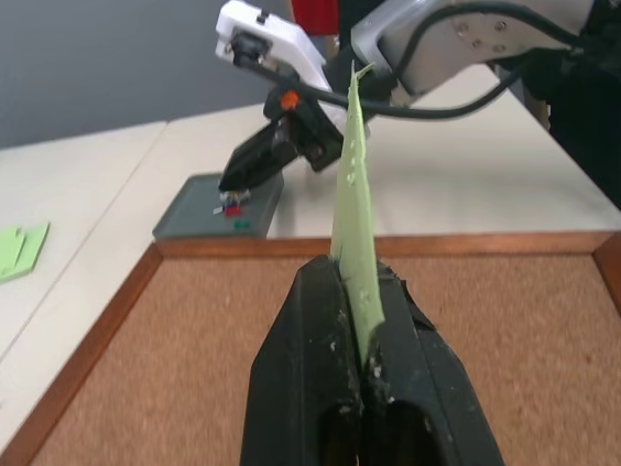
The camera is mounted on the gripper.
- What depth would a depth sensor at the camera report for point column 520, row 68? Round it. Write numbers in words.
- twenty-five centimetres
- Point column 26, row 448 is how far from the camera? Round it. Write numbers in words.
- twenty-one centimetres
- Which is farther from the spot the photo was taken from, point column 587, row 28 or point column 501, row 61?
- point column 501, row 61
- Point column 224, row 407: more than 40 centimetres from the lens or not? Write 1 for yes and 0 for no.
- 0
